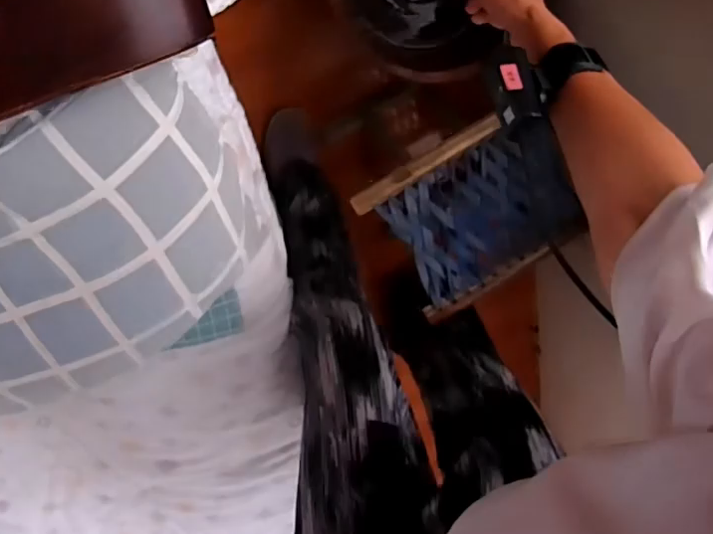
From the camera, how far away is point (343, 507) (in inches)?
21.27

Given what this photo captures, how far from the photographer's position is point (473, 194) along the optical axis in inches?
32.30

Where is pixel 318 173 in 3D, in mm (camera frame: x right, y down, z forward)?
(-63, -155, 1012)

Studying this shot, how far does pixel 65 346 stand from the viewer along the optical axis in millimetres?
544

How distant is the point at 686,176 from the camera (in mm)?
328

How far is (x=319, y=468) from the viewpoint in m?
0.569

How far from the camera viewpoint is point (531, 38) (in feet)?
1.484

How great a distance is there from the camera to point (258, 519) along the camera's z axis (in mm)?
929

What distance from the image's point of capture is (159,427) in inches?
30.01

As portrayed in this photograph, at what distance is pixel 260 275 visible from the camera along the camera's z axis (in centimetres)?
73.5

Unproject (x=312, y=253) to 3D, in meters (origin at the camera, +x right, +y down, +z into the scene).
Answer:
(-0.060, -0.019, 0.842)
